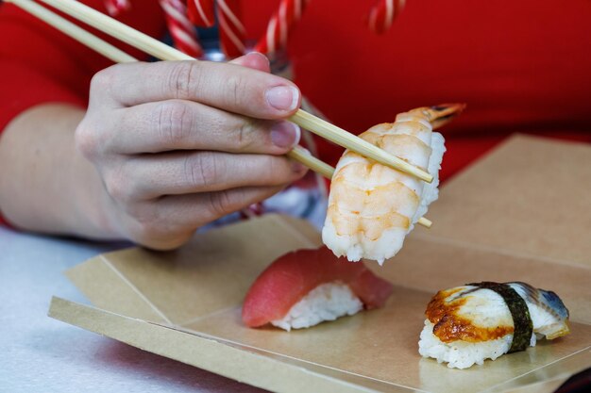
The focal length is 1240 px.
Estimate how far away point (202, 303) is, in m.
0.53
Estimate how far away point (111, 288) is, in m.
0.52
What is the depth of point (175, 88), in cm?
45.8
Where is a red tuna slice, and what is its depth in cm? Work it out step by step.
Position in the image: (304, 281)
Opposite edges: (247, 294), (389, 283)
Size in the image = sqrt((389 - 247)**2 + (294 - 283)**2) = 142 px
True size ~ 5.8 cm
Depth = focal length * true size / size in the image = 1240 * 5.8 / 142 = 50.6 cm
